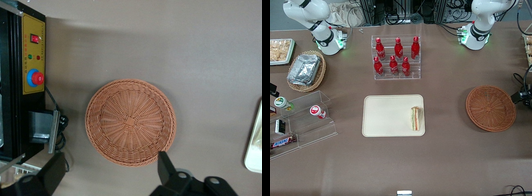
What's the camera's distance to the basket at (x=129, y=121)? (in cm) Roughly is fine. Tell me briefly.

Around 55 cm.

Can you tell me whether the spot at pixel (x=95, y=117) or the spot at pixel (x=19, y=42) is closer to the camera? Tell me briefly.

The spot at pixel (x=19, y=42) sits closer.

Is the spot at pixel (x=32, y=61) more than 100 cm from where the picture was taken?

No

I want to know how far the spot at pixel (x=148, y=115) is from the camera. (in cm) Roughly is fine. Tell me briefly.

Roughly 53 cm from the viewpoint.

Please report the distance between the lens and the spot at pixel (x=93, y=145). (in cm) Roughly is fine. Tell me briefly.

The spot at pixel (x=93, y=145) sits about 53 cm away.

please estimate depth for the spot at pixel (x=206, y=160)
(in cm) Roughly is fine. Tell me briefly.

It's 55 cm away.

